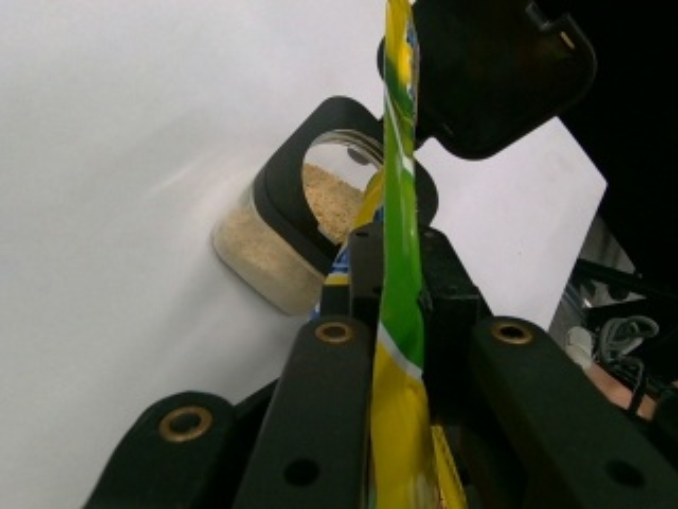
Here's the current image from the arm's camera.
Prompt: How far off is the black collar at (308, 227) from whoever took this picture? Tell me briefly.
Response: Looks like 0.181 m.

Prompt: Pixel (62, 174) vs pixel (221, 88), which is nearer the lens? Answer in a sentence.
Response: Pixel (62, 174) is the nearer one.

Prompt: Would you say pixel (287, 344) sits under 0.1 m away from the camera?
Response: no

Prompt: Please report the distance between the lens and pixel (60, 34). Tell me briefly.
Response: 0.234 m or so.

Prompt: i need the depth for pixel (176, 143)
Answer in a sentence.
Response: It's roughly 0.250 m from the lens.

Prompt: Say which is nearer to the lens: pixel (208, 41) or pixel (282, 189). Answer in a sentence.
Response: Pixel (282, 189) is nearer the lens.

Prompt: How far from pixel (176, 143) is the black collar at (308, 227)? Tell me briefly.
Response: approx 0.114 m

